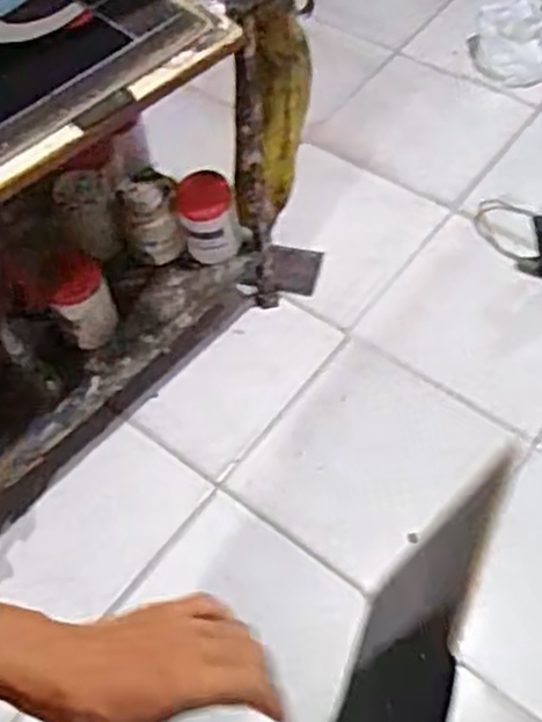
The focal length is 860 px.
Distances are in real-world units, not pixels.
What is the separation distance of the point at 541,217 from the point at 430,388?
1.506 feet

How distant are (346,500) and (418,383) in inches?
11.59

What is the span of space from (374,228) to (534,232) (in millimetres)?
331

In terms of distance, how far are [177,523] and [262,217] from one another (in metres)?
0.567

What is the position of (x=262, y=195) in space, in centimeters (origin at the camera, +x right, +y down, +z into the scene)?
(-1.6, -29.2, 149.4)

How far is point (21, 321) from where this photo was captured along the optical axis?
4.904ft

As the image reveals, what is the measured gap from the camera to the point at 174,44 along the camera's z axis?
42.47 inches

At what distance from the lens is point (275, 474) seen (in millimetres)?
1561

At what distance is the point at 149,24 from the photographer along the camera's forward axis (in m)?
1.103

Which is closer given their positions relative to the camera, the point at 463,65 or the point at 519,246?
the point at 519,246

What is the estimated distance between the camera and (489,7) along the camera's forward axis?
2249mm

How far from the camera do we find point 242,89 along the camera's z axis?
1302 mm

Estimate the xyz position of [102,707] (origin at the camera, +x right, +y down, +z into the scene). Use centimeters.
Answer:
(-8.8, 18.0, 46.0)

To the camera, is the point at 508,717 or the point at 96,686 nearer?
the point at 96,686

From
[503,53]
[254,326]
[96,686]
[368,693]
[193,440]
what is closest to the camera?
[96,686]

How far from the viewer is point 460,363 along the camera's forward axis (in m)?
1.780

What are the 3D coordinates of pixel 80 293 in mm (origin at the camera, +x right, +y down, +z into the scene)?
(-327, -116, 1459)

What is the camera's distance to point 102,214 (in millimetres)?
1566

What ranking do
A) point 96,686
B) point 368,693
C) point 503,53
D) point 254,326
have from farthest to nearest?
point 503,53 → point 254,326 → point 368,693 → point 96,686

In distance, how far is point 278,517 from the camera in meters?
1.501

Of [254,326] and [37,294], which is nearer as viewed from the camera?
[37,294]

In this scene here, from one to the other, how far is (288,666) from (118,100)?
866mm

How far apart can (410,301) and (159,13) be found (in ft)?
3.009
